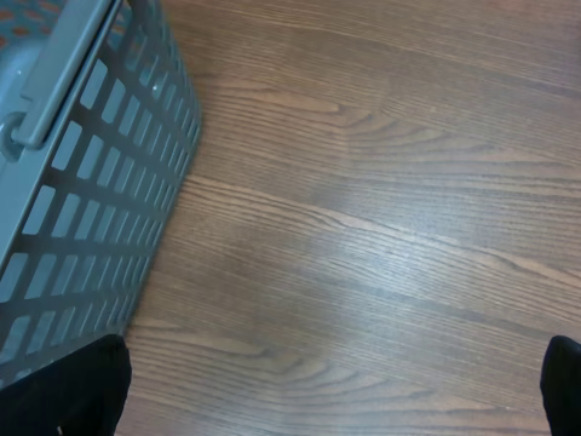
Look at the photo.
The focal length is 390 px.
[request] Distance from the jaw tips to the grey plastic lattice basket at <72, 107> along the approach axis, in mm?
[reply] 123
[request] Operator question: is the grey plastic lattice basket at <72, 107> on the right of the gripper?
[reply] Nope
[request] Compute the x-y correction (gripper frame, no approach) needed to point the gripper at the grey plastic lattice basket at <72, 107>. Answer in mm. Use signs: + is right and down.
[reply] [-126, -38]
